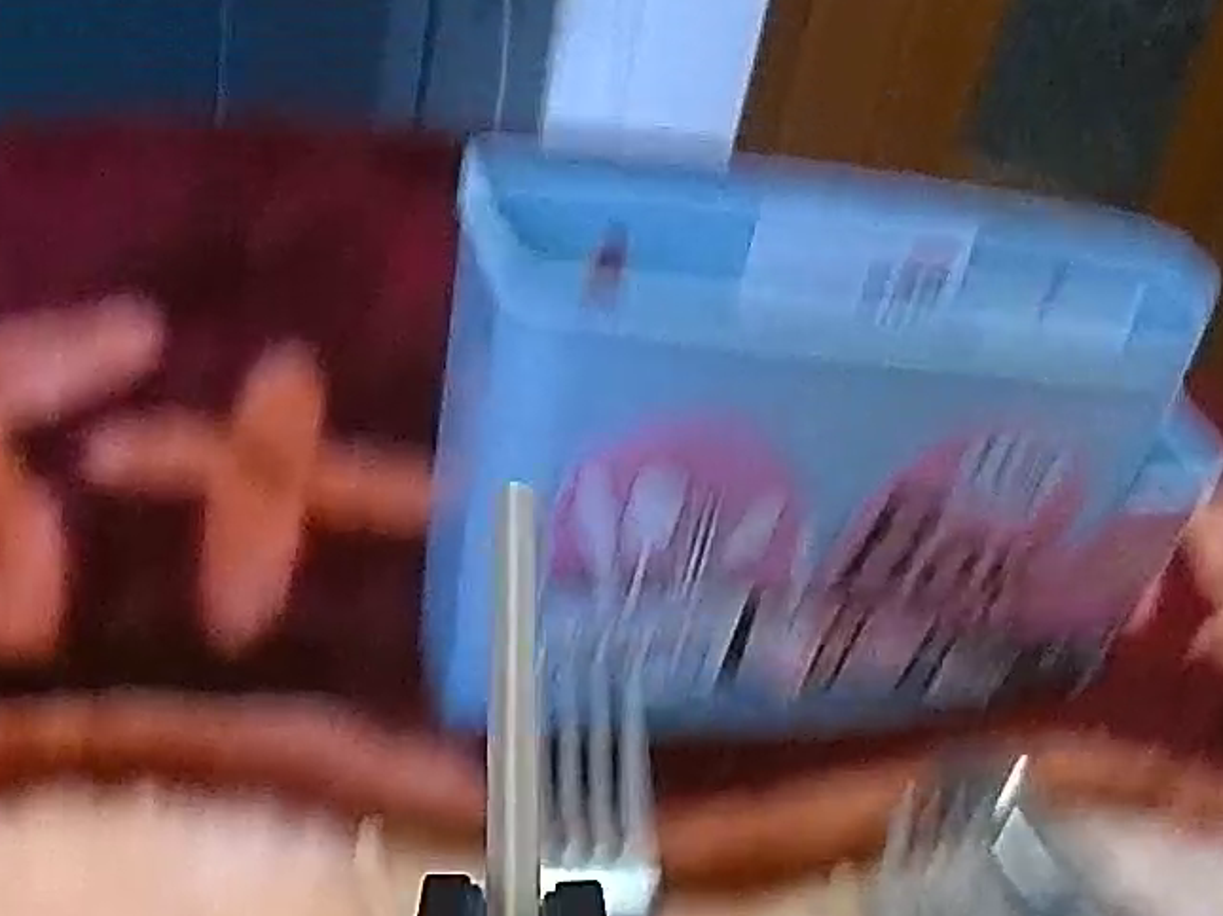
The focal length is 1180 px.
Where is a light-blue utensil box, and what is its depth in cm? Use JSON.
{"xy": [857, 452], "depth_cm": 21.8}
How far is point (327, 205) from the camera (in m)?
0.422
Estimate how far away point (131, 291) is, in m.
0.362
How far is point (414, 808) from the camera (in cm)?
23.8
